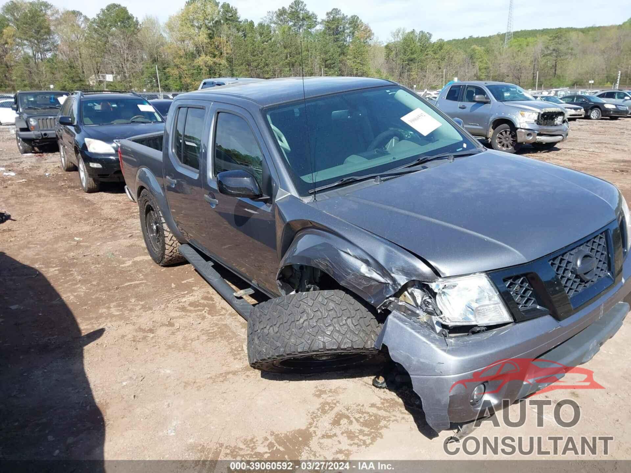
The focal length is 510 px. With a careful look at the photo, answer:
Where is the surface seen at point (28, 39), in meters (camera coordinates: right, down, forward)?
(-34.31, -23.54, 60.44)

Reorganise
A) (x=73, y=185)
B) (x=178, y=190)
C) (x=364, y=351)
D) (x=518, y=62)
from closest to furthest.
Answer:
(x=364, y=351) < (x=178, y=190) < (x=73, y=185) < (x=518, y=62)

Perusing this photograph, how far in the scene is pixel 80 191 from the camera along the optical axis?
33.3 ft

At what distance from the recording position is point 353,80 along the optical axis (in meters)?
4.01

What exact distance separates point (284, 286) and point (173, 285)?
244 centimetres

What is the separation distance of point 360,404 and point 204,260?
2.09 metres

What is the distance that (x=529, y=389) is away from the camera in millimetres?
2350

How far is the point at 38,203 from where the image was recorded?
9.18 meters

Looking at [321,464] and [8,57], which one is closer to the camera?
[321,464]

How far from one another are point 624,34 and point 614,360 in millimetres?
92526

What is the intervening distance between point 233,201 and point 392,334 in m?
1.71

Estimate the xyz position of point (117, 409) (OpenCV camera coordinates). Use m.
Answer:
(-1.26, 1.10, 3.22)

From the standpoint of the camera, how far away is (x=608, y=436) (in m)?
2.68

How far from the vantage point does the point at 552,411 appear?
9.54 feet

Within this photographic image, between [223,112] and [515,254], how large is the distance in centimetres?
241

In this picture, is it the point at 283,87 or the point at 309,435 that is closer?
the point at 309,435

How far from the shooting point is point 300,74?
15.7 feet

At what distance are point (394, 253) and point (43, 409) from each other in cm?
251

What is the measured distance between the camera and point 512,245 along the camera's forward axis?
89.9 inches

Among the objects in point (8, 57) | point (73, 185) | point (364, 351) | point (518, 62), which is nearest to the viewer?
point (364, 351)

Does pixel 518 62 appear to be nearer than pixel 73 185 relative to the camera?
No

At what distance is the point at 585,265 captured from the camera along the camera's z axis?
8.02ft

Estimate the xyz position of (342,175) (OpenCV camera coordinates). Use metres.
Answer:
(0.17, -0.39, 3.17)
